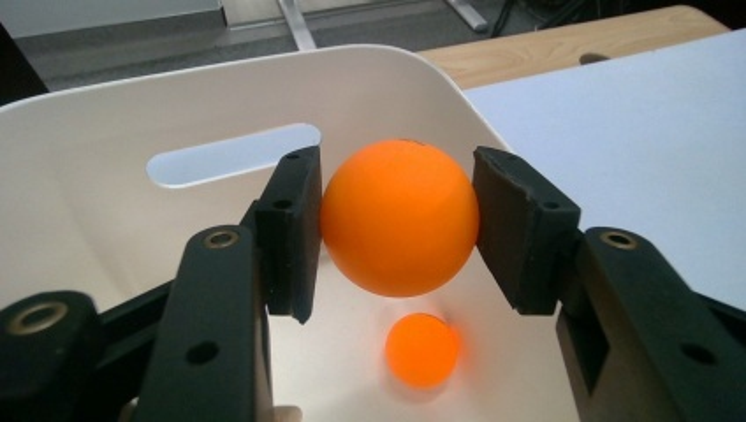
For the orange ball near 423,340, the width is 1.6 inches.
